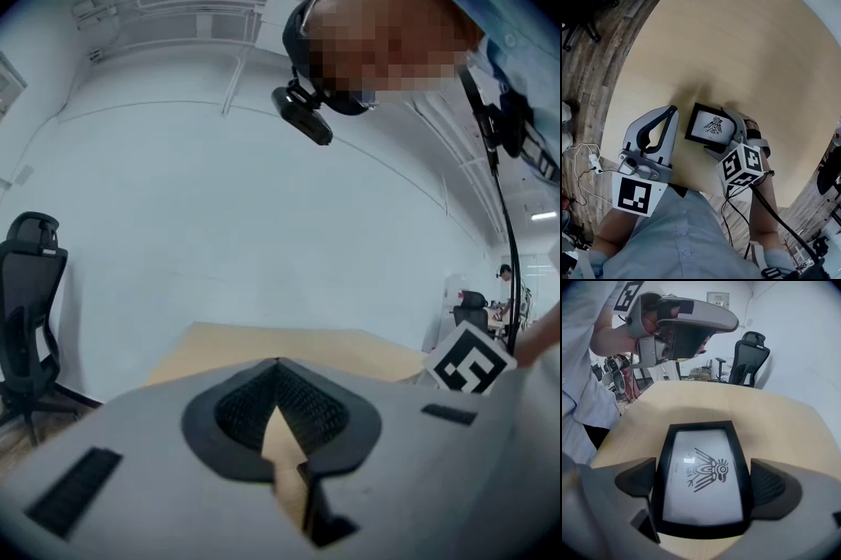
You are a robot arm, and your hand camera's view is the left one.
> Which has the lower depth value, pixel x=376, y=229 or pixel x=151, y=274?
pixel x=151, y=274
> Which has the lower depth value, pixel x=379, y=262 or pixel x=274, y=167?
pixel x=274, y=167
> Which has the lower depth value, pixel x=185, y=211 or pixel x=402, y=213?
pixel x=185, y=211
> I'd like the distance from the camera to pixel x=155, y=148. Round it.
approx. 60cm
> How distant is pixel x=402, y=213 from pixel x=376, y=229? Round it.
approx. 39cm
